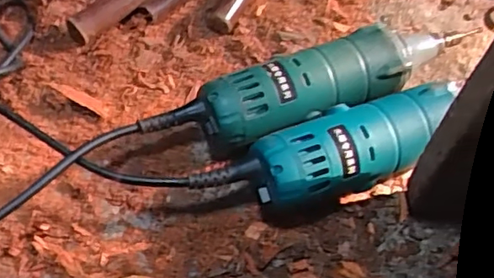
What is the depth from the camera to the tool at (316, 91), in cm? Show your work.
Edges: (204, 126), (474, 31)
Physical size across the line of sight ~ 21.1 cm
Size in pixels = sqrt((474 - 204)**2 + (126 - 31)**2) = 286 px
Focal length ~ 560 px
Depth = focal length * physical size / size in pixels = 560 * 21.1 / 286 = 41.3 cm
